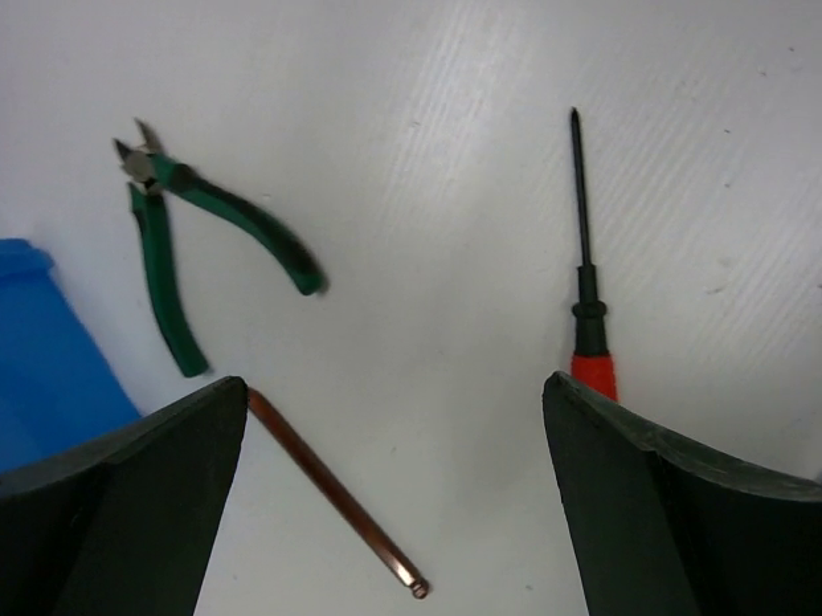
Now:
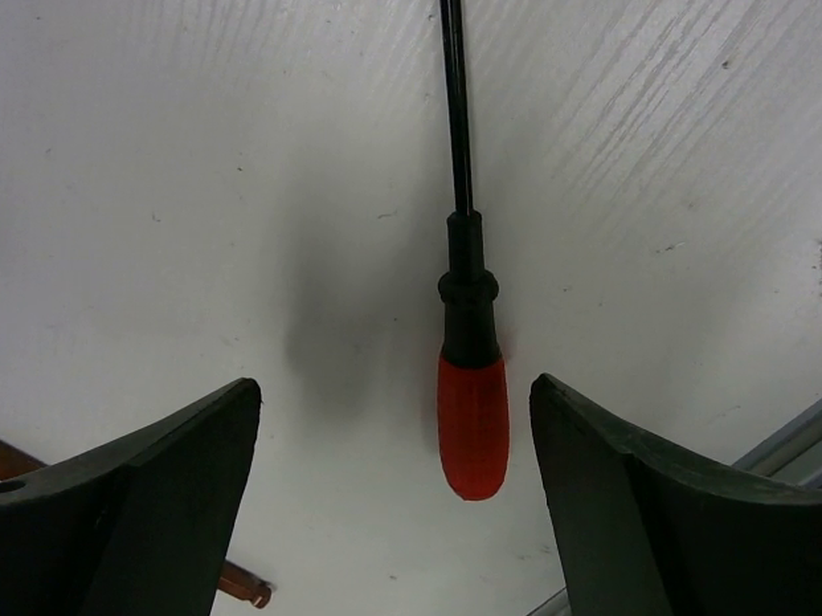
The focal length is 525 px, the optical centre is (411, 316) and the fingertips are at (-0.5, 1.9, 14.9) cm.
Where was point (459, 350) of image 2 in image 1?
[583, 345]
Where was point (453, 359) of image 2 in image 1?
[579, 352]
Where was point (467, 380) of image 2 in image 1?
[588, 365]
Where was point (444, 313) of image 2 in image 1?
[575, 324]
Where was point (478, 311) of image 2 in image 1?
[593, 322]
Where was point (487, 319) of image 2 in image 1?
[600, 328]
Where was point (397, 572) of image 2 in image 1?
[531, 582]
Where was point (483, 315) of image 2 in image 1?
[597, 325]
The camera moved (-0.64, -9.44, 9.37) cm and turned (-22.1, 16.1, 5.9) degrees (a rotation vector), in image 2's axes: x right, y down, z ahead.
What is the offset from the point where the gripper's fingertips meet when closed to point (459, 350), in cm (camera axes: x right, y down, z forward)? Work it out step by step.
Same point in image 1: (583, 345)
Lens distortion: small
With the camera's turn undone = (583, 345) rotated by (22.1, -16.1, -5.9) degrees = (425, 128)
Parallax in y = 128 − 350 = -222 px
Pixels from centre = 128 − 316 = -188 px
Depth = (focal length × move down − pixels from centre × move ahead) ÷ parallax = (525 × (-9.44) − (-188) × 9.37) ÷ (-222) = (-4956 − (-1761.56)) ÷ (-222) = -3194.44 ÷ (-222) = 14.4 cm
Right of the camera = (x − centre x) × depth ÷ focal length = (459 − 411) × 14.4 ÷ 525 = 1.3 cm
Down from the camera = (y − centre y) × depth ÷ focal length = (350 − 316) × 14.4 ÷ 525 = 0.9 cm
Offset = (right, down, depth) − fingertips = (1.3, 0.9, 14.4) − (-0.5, 1.9, 14.9) = (1.8, -1.0, -0.5) cm
Between the fingers? maybe
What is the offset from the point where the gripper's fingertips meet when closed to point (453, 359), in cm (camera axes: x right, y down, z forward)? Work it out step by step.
Same point in image 1: (579, 352)
Lens distortion: small
With the camera's turn undone = (579, 352) rotated by (22.1, -16.1, -5.9) degrees = (421, 136)
Parallax in y = 136 − 359 = -223 px
Pixels from centre = 136 − 316 = -180 px
Depth = (focal length × move down − pixels from centre × move ahead) ÷ parallax = (525 × (-9.44) − (-180) × 9.37) ÷ (-223) = (-4956 − (-1686.6)) ÷ (-223) = -3269.4 ÷ (-223) = 14.7 cm
Right of the camera = (x − centre x) × depth ÷ focal length = (453 − 411) × 14.7 ÷ 525 = 1.2 cm
Down from the camera = (y − centre y) × depth ÷ focal length = (359 − 316) × 14.7 ÷ 525 = 1.2 cm
Offset = (right, down, depth) − fingertips = (1.2, 1.2, 14.7) − (-0.5, 1.9, 14.9) = (1.7, -0.7, -0.2) cm
Between the fingers? yes
